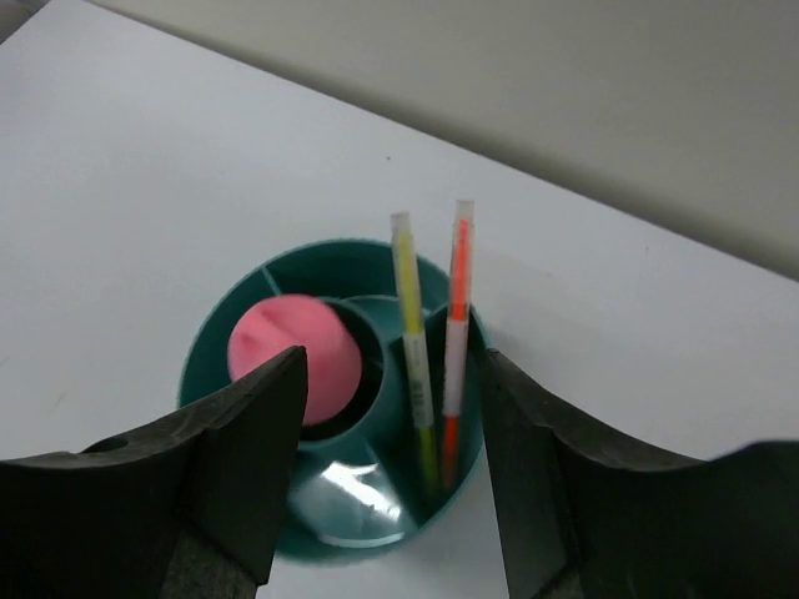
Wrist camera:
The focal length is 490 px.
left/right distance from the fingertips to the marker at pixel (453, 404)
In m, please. right by 0.025 m
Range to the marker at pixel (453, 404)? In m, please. 0.221 m
